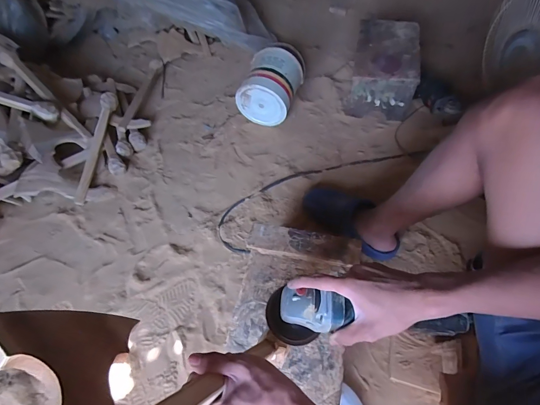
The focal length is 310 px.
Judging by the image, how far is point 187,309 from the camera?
0.756m

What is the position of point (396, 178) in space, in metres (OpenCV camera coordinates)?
(0.381, -0.073, 0.925)

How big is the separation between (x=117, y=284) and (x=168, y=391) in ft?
0.970

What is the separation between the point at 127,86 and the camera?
1138 millimetres

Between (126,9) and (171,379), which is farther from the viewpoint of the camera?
(126,9)

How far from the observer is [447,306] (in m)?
0.357

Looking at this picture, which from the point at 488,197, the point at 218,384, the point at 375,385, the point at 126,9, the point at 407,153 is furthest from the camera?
the point at 126,9

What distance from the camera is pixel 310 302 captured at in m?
0.424

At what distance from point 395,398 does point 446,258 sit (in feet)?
1.161

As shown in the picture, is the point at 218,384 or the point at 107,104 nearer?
the point at 218,384

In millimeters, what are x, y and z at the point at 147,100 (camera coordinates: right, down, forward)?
(-445, -371, 1112)

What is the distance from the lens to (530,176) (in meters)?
0.380

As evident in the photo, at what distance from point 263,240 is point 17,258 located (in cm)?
71.3

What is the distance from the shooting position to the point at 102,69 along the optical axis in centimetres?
122.2

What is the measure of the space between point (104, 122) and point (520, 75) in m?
1.114

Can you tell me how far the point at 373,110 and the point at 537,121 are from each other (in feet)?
2.247

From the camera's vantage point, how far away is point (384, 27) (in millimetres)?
1020

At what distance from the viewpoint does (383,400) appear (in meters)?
0.628

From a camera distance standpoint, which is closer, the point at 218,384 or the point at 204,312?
the point at 218,384

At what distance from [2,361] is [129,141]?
859 mm

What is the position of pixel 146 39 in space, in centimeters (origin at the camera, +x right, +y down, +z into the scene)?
(-49.9, -65.7, 123.7)

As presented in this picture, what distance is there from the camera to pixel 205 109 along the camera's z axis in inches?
43.79

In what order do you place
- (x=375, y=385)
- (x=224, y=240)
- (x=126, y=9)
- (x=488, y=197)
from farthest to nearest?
(x=126, y=9)
(x=224, y=240)
(x=375, y=385)
(x=488, y=197)
